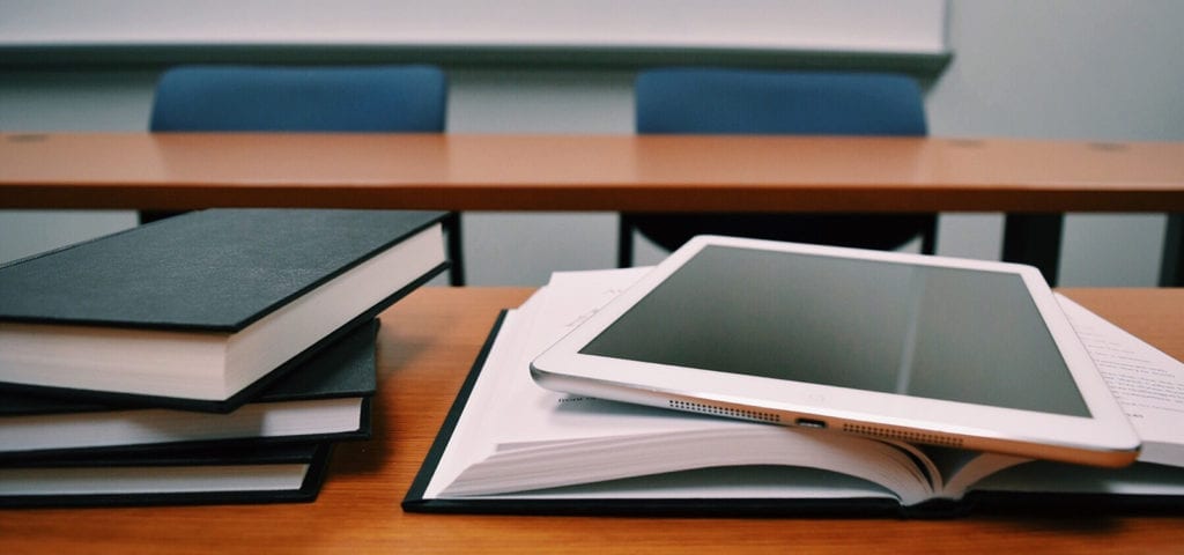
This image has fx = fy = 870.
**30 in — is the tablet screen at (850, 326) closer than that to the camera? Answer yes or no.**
yes

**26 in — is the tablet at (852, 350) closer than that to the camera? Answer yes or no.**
yes

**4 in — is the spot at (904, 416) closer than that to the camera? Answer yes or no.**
no

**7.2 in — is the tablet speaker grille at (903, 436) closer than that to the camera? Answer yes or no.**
no

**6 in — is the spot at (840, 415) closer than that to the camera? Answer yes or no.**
no

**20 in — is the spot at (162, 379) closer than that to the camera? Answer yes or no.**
yes

